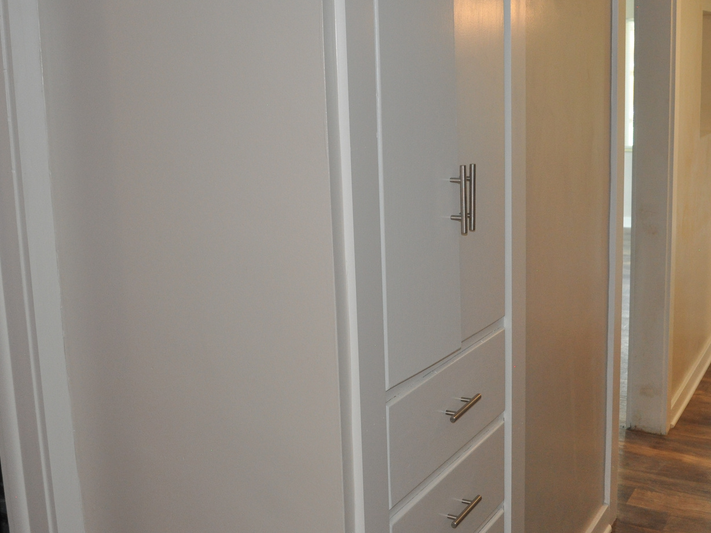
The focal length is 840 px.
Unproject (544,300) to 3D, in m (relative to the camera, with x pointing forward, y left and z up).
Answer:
(2.52, -0.56, -0.10)

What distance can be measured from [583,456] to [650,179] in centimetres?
150

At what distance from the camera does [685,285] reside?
4.34 metres

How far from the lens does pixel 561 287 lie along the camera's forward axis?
2.64 m

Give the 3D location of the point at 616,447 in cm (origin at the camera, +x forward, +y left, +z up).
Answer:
(326, -100, -70)

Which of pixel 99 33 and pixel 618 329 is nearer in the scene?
pixel 99 33

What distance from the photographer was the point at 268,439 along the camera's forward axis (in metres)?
1.65

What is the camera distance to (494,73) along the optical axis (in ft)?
6.62

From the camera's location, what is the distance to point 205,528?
178 cm

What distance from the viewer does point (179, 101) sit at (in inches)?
62.8

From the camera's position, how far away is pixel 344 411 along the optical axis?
159 cm

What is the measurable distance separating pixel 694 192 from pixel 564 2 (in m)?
2.26

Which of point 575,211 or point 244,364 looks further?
point 575,211

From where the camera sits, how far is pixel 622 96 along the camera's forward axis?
2.96 metres

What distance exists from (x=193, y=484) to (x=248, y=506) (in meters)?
0.14

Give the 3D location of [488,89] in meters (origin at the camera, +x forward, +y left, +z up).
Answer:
(2.00, -0.32, 0.42)

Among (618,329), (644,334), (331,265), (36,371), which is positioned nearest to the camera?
(331,265)

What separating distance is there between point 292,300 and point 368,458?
0.35 metres

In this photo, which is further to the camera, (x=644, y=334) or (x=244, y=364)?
(x=644, y=334)

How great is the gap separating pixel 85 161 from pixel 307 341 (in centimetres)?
61

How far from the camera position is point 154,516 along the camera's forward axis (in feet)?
6.06

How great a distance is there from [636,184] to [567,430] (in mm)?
1561

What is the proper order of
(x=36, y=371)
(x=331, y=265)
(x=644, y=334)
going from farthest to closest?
(x=644, y=334) > (x=36, y=371) > (x=331, y=265)
